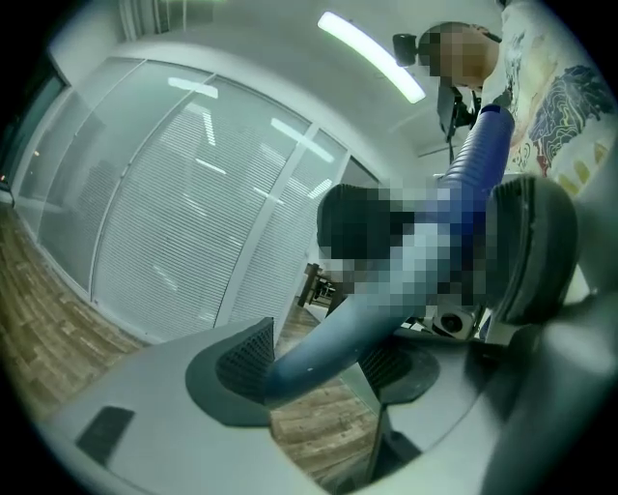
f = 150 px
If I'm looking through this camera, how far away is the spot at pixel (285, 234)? About 3.9 ft.
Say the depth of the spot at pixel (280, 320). About 3.9 ft.
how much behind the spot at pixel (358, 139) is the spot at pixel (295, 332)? About 2.6 ft.
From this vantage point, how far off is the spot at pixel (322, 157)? About 4.3 ft.
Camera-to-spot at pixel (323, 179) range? About 4.4 ft.
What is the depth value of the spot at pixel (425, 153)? About 6.6 ft.
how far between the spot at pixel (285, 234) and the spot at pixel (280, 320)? About 2.5 ft.
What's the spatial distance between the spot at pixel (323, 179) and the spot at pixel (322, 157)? About 0.8 ft.
